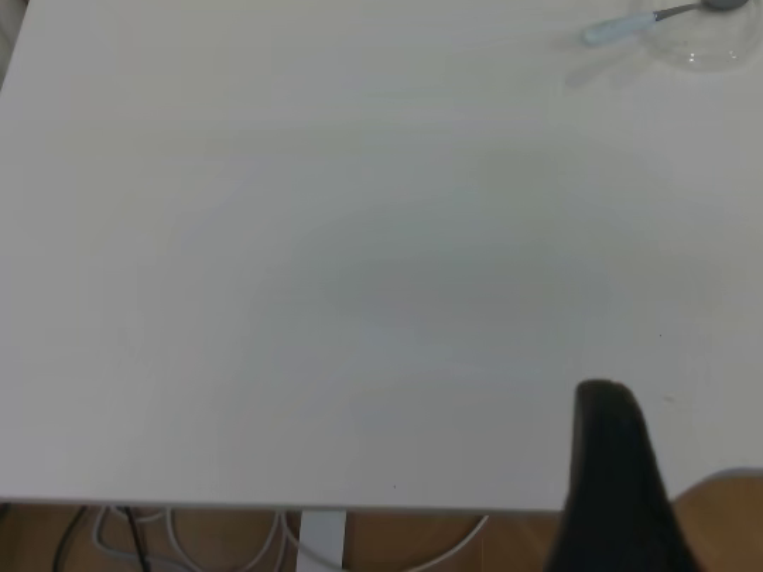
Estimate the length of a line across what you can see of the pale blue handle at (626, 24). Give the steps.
Actual span ≈ 5.0 cm
Edges: (584, 39), (655, 15)
Span in pixels = √((655 − 584)² + (39 − 15)²) = 75 px
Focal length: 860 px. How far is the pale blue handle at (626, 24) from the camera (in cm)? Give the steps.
Distance = focal length × actual span ÷ span in pixels = 860 × 5.0 ÷ 75 = 57.3 cm
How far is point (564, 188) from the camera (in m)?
0.52
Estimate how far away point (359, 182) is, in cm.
52.7
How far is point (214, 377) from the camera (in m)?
0.48
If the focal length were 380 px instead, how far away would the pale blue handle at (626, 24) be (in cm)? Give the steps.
Distance = focal length × actual span ÷ span in pixels = 380 × 5.0 ÷ 75 = 25.3 cm
